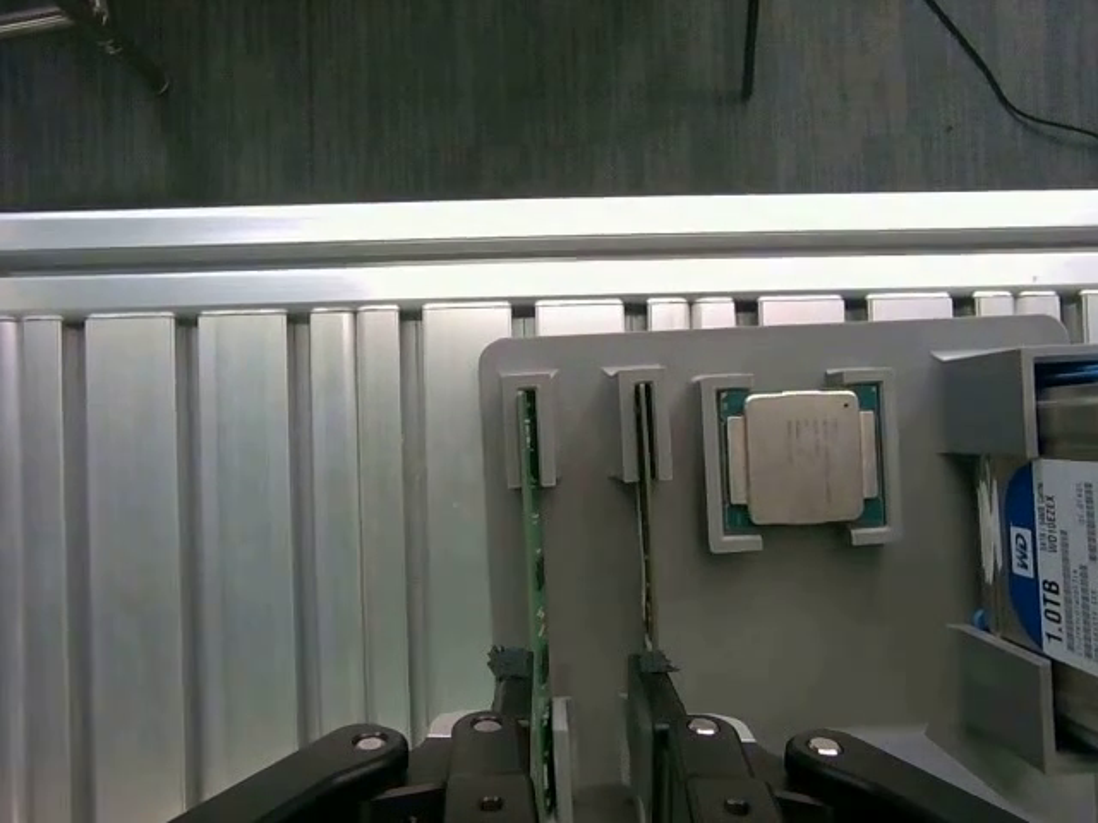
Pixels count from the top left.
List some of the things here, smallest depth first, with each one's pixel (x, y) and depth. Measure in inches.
- hard drive: [1043, 590], 7.9 in
- green RAM stick: [642, 391], 8.0 in
- gray plastic tray: [810, 628], 9.1 in

